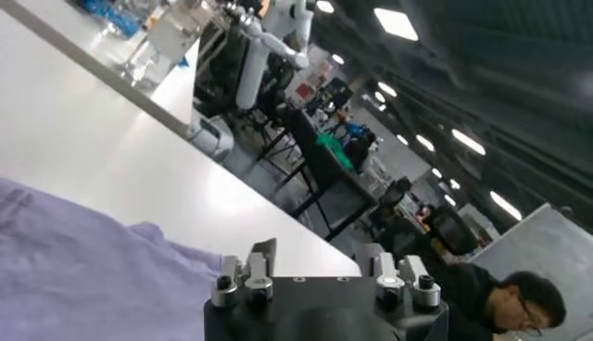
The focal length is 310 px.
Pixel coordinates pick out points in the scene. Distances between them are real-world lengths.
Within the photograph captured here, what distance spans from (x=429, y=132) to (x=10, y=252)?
668.5 centimetres

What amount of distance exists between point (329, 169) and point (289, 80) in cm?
193.1

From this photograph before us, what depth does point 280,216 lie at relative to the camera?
63.2 cm

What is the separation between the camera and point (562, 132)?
3670 mm

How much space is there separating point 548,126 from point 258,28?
395.1 centimetres

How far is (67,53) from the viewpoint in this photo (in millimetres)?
475

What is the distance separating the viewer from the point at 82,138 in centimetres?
34.3

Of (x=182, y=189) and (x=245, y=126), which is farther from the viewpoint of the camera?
(x=245, y=126)

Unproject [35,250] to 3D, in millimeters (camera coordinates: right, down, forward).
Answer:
(-191, 55, 222)

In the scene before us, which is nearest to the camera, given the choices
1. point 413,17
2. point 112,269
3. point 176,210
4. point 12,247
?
point 12,247

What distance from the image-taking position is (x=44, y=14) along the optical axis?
1.531ft

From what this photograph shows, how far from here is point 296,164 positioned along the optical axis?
4.572 meters

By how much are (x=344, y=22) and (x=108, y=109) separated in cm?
660.4

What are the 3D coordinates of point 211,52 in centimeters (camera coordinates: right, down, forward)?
(-99.3, -143.3, 355.1)

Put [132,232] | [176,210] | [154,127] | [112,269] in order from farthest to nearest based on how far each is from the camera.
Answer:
[154,127], [176,210], [132,232], [112,269]

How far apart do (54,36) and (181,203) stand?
13.23 inches

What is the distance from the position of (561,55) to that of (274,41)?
10.568 feet

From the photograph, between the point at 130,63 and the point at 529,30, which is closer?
the point at 130,63

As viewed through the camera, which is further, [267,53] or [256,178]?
[256,178]

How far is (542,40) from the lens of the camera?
331.1 cm

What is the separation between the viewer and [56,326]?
0.200m

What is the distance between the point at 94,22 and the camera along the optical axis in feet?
1.934

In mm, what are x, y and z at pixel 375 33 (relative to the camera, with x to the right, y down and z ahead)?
(1574, -2819, 6065)
